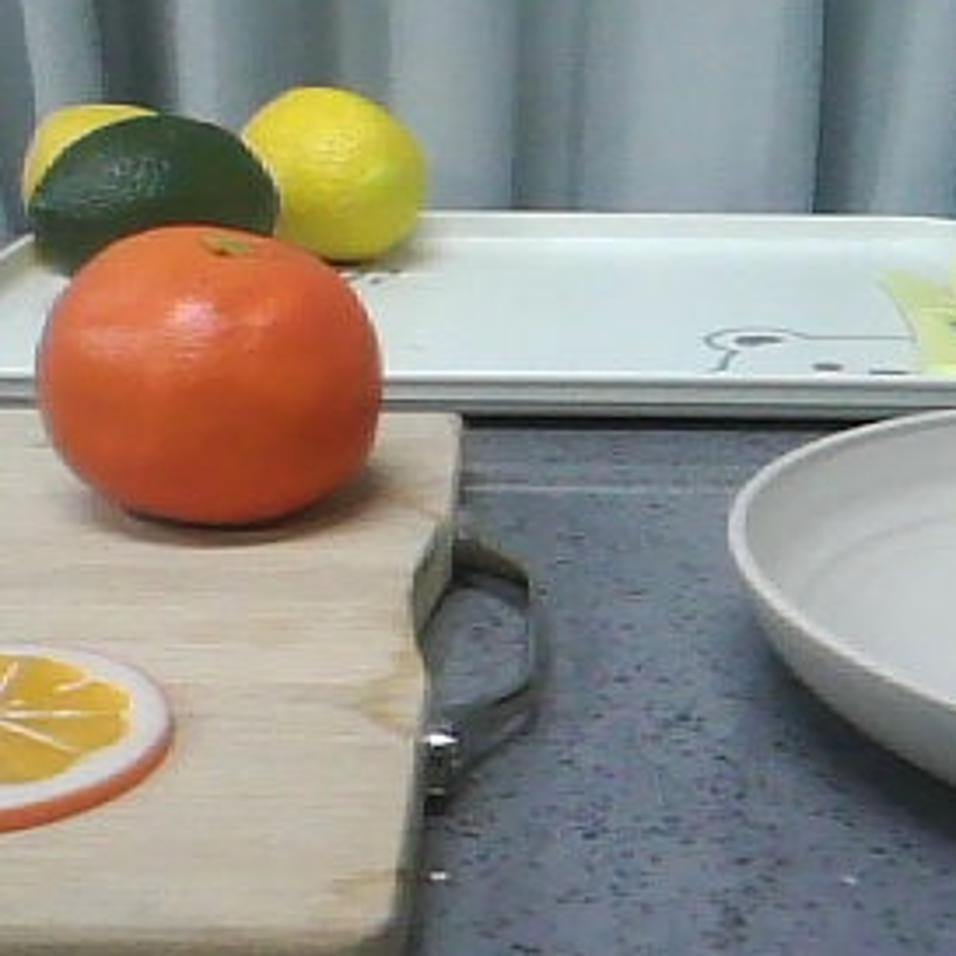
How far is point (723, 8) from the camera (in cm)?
72.2
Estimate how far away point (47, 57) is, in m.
0.735
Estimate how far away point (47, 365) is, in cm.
33.9
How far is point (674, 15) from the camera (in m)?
0.736
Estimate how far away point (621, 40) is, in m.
0.757
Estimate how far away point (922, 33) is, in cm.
72.8
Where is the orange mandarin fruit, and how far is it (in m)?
(197, 376), 0.328 m
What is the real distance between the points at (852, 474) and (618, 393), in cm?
11.3
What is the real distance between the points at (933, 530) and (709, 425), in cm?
11.0
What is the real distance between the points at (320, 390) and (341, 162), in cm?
32.9
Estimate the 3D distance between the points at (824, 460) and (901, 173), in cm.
42.9
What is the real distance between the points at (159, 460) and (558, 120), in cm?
54.1
